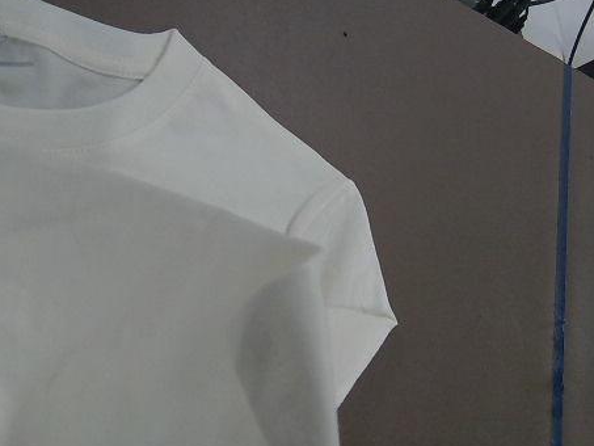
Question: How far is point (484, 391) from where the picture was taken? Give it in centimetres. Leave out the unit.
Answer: 40.1

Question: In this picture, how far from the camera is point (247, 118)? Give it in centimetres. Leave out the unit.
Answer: 35.8

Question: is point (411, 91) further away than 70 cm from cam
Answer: nope

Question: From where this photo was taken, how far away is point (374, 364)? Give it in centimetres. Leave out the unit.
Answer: 36.5

